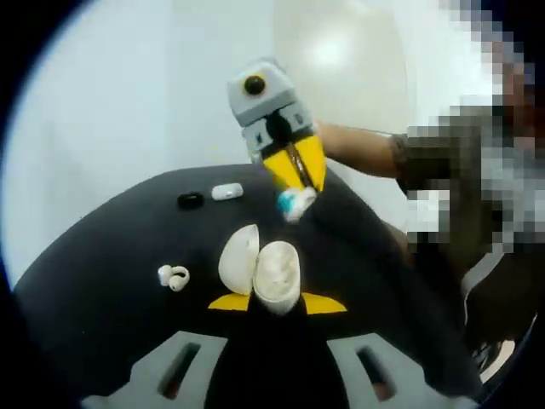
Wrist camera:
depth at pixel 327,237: 19.8 cm
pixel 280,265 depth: 10.2 cm
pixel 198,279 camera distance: 14.0 cm
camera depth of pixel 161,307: 10.6 cm
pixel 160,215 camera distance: 26.5 cm
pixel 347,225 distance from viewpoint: 22.2 cm
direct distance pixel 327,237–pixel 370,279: 7.6 cm
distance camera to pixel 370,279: 13.2 cm
